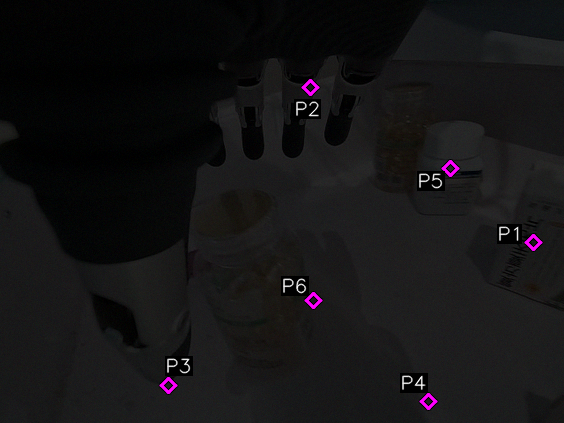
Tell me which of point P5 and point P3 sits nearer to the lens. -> point P3
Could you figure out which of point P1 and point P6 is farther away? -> point P6
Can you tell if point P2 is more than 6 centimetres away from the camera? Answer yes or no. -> yes
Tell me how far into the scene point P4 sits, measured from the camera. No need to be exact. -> 13 centimetres
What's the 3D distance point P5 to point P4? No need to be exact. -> 16 centimetres
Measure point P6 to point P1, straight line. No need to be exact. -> 13 centimetres
